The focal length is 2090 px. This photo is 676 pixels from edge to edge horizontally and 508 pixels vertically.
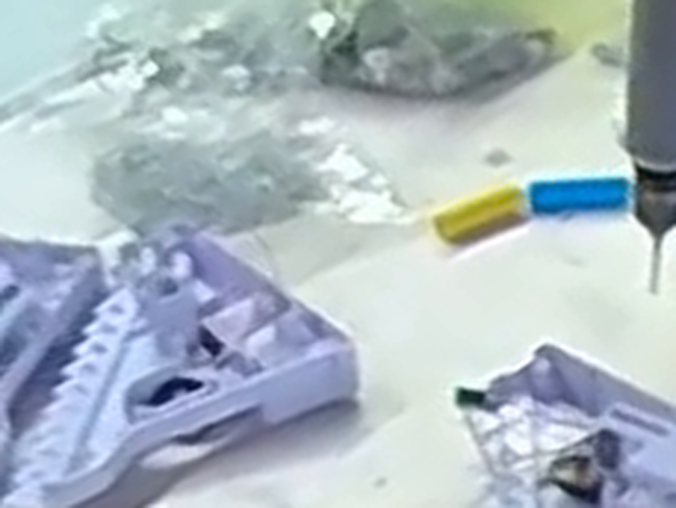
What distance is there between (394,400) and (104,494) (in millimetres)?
127

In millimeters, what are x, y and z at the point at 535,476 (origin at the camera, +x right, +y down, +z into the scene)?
(76, 86, 799)

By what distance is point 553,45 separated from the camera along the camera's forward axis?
113.8 cm

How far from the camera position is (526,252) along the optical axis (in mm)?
975

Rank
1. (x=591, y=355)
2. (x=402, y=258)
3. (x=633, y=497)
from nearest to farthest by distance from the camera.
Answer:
(x=633, y=497) → (x=591, y=355) → (x=402, y=258)

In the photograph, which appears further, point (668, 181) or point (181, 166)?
point (181, 166)

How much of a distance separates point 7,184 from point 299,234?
5.41 inches

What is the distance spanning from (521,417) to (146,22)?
324mm

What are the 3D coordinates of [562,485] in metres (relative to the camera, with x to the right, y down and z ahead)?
(0.085, 0.088, 0.791)

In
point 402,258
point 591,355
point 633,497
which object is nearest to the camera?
point 633,497

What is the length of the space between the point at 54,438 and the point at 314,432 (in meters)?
0.103

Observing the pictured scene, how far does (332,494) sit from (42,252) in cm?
17.9

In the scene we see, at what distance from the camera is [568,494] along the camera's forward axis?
0.788 m

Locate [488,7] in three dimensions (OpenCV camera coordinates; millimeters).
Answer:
(81, -133, 1126)

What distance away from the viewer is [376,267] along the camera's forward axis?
967 mm

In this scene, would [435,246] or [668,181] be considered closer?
[668,181]

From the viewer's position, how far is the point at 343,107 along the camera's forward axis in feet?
3.548

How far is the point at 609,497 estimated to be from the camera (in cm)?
77.7

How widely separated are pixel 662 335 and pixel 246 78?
28.0cm

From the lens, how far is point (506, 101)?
1.122m

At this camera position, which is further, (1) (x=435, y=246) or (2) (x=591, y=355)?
(1) (x=435, y=246)

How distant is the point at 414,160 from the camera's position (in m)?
1.057

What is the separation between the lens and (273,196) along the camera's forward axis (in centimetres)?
99.0
